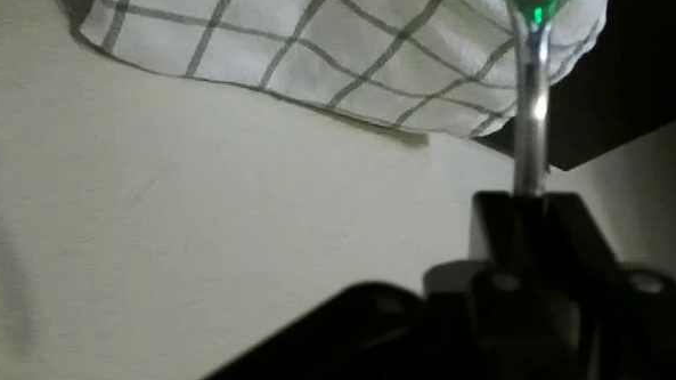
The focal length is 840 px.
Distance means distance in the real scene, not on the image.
Measure the spot at pixel (239,25) to the spot at pixel (417,183), straight line. -> About 15.0 centimetres.
Give me the direct distance from the spot at pixel (444,22) to the spot at pixel (132,146). -> About 14.0 centimetres.
From this vantage point, how far off is the spot at pixel (185,290)? -> About 34.4 centimetres.
Report the depth value at the spot at pixel (417,183). -> About 46.3 centimetres.
Check: the spot at pixel (444,22) nearer than 20 centimetres to camera? -> Nope.
What's the depth of the spot at pixel (339,221) in this frame? -> About 41.5 centimetres.
So how far away from us is the spot at pixel (239,25) in this picture? -> About 36.0 centimetres.
